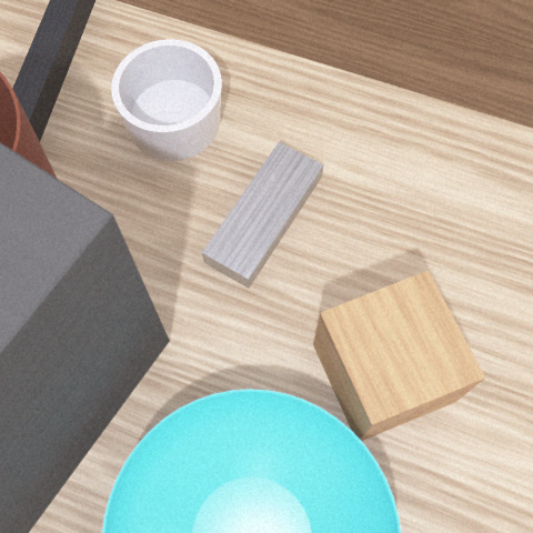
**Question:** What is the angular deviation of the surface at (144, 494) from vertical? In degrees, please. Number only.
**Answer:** 52

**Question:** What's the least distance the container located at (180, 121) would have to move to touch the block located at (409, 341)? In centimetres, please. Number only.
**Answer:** 12

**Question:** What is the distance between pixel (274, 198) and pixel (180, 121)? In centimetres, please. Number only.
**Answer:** 7

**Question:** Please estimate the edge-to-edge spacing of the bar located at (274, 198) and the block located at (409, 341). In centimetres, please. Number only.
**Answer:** 4

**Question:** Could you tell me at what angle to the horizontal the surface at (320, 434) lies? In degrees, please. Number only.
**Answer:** 46

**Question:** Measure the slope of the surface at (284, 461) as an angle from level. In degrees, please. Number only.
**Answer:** 25

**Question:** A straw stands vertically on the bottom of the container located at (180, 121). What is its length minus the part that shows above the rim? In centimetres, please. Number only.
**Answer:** 3

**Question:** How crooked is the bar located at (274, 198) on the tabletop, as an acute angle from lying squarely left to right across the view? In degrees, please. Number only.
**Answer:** 59

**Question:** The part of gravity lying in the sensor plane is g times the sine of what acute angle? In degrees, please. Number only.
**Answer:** 22

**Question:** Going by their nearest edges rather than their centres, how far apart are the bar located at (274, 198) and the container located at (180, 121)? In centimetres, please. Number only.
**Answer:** 3

